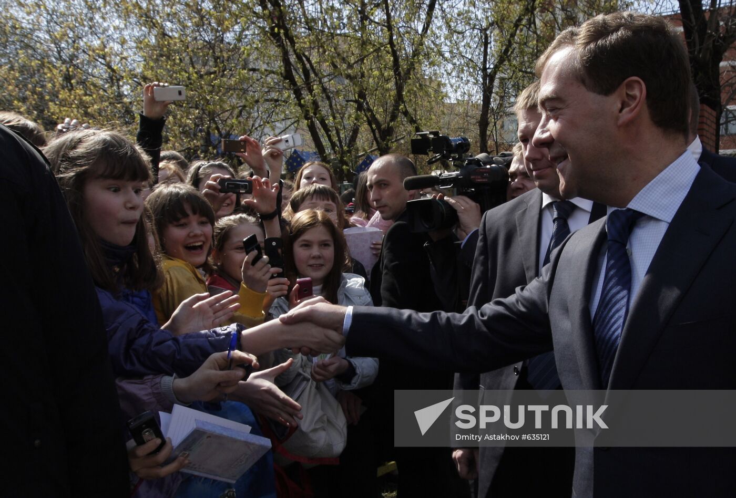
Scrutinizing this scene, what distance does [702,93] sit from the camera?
8.12 meters

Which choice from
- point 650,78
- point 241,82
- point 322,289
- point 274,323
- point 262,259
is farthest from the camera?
point 241,82

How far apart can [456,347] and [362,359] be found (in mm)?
1266

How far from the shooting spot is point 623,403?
65.2 inches

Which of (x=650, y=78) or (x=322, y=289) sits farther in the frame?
(x=322, y=289)

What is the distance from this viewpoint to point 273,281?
3.16 m

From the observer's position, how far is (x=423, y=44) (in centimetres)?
845

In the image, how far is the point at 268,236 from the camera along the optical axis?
155 inches

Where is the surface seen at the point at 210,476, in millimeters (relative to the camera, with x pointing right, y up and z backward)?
(-560, -809, -2332)

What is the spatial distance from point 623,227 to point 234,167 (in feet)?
26.4

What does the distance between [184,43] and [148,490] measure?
28.2 feet

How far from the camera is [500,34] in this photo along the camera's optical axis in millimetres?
9367

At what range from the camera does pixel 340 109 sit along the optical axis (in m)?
8.67

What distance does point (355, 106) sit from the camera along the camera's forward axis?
8625 mm

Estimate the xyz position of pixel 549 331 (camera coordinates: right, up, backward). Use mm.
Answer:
(623, -284, -2246)

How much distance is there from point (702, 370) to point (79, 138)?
7.52 ft

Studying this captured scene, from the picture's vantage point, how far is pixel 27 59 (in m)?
12.8

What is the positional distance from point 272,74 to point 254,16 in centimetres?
90

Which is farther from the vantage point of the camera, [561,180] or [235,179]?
[235,179]

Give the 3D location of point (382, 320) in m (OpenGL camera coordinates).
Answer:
(0.05, -0.25, -2.31)

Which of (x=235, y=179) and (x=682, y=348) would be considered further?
(x=235, y=179)

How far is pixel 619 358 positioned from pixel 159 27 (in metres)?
9.74

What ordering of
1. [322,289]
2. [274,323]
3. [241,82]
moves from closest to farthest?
[274,323]
[322,289]
[241,82]
